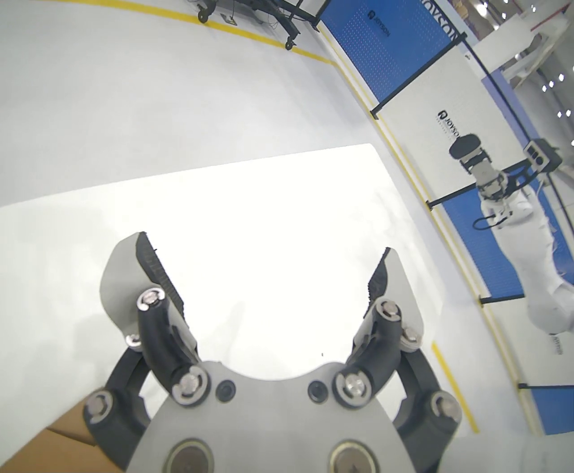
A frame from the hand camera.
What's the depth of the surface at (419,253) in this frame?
69 cm
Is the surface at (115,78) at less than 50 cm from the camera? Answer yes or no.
no
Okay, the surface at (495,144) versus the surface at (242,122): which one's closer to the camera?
the surface at (242,122)
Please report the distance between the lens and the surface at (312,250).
40 cm
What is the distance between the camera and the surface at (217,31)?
155 cm
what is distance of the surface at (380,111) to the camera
279 cm
